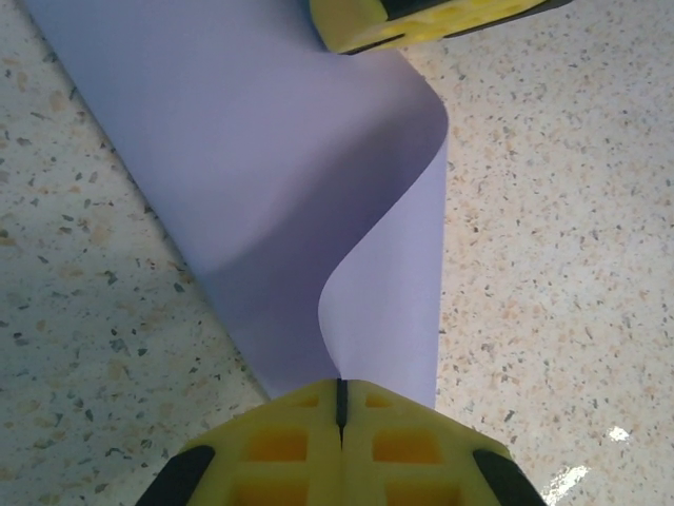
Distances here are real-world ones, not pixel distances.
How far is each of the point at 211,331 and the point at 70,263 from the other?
0.131ft

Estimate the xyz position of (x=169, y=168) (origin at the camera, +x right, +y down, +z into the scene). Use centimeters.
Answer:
(-4.7, -2.4, 11.4)

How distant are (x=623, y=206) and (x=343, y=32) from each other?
6.28 inches

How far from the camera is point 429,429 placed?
0.068 metres

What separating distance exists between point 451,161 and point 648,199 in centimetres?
11.8

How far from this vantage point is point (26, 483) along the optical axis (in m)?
0.098

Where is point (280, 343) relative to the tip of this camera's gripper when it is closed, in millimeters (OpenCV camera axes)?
(-18, -7, 31)

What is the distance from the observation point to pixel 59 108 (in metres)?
0.105

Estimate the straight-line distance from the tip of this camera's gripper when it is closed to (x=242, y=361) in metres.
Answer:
0.039

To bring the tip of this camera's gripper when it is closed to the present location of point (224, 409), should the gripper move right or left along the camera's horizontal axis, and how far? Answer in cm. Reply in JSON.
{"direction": "left", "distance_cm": 3.3}

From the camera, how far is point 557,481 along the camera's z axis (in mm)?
163

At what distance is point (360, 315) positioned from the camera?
127mm

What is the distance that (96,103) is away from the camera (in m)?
0.108

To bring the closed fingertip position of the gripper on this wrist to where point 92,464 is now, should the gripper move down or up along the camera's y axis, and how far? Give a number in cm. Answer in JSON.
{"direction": "down", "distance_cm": 2.0}

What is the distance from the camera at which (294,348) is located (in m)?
0.126

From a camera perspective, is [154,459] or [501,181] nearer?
[154,459]

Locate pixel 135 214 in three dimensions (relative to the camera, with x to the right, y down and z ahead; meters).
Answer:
(-0.055, -0.010, 0.111)

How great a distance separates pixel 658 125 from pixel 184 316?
23.9 cm

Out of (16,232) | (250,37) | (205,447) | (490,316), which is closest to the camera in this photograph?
(205,447)

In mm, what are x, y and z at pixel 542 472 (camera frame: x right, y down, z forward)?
(82, 87, 161)

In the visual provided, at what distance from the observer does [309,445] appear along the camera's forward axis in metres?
0.064

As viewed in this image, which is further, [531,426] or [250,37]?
[531,426]

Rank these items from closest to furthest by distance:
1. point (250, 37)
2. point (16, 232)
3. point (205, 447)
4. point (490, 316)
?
point (205, 447) < point (16, 232) < point (250, 37) < point (490, 316)

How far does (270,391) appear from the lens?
0.121 m

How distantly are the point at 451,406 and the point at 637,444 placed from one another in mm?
107

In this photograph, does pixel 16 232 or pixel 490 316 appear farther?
pixel 490 316

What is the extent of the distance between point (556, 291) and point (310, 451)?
145mm
